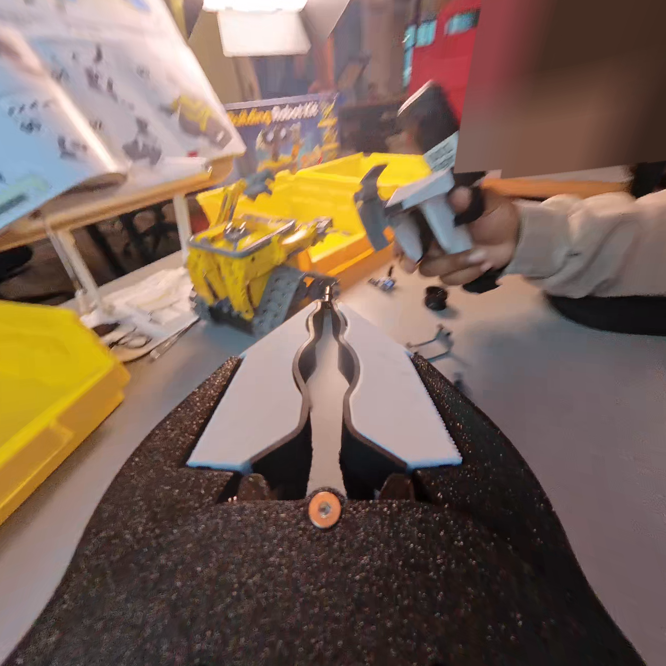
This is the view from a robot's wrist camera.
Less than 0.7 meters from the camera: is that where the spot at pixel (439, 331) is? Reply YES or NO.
YES
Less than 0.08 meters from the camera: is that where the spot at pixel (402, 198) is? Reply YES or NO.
NO
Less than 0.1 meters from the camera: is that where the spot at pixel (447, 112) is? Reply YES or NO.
NO
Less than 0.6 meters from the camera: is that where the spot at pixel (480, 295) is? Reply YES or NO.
YES
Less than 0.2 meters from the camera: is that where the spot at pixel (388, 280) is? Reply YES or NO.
NO
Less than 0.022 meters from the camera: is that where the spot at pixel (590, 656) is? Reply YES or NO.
NO
